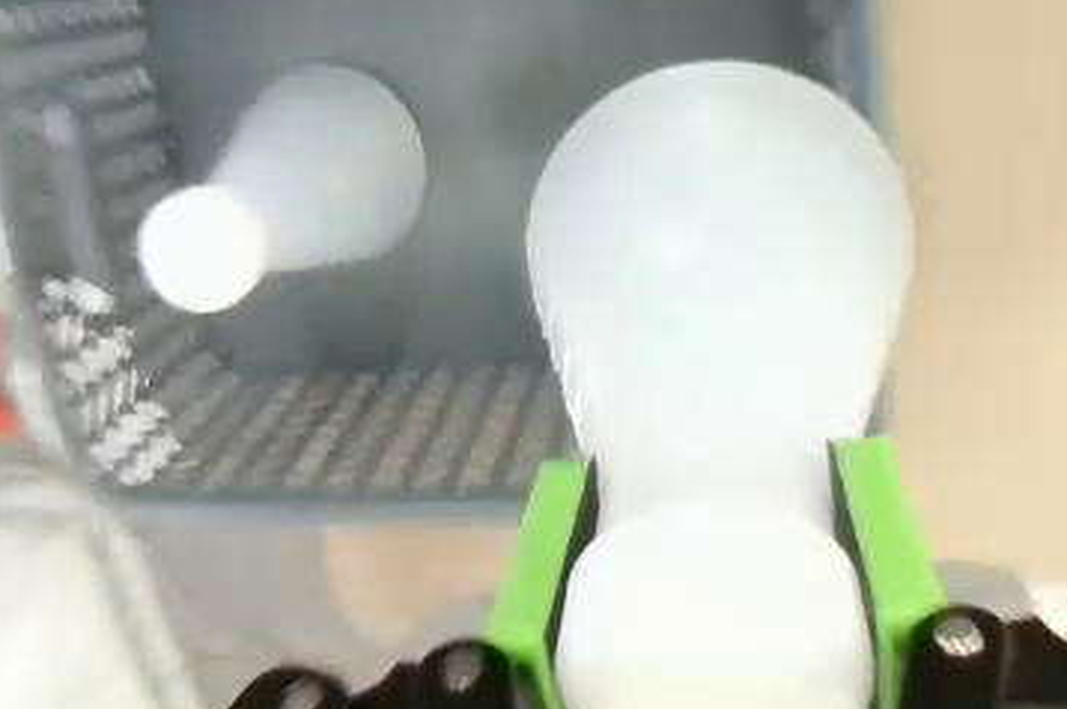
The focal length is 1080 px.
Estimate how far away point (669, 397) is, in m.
0.147
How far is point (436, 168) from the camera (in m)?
0.450
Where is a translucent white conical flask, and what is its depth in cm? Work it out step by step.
Pixel: (722, 215)
Edges: (536, 288), (902, 298)
Size in the image = √((902 − 536)² + (298 − 288)²) = 366 px
Actual size ≈ 6.5 cm
Depth = focal length × actual size / size in the image = 1080 × 6.5 / 366 = 19.2 cm
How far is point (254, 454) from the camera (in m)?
0.406
